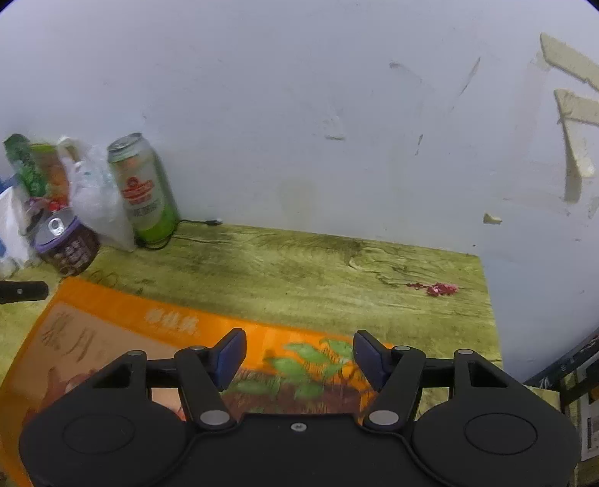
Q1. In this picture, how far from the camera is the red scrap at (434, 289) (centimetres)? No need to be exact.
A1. 32 centimeters

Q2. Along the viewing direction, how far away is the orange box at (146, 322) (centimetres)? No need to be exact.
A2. 23 centimeters

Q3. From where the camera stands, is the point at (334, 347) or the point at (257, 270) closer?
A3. the point at (334, 347)

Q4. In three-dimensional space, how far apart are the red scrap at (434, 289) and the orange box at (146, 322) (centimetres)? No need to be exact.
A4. 32 centimeters

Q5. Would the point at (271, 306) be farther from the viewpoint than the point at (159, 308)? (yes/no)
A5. yes

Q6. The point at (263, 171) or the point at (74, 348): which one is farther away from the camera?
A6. the point at (263, 171)

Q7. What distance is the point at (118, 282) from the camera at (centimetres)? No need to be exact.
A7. 35 centimeters

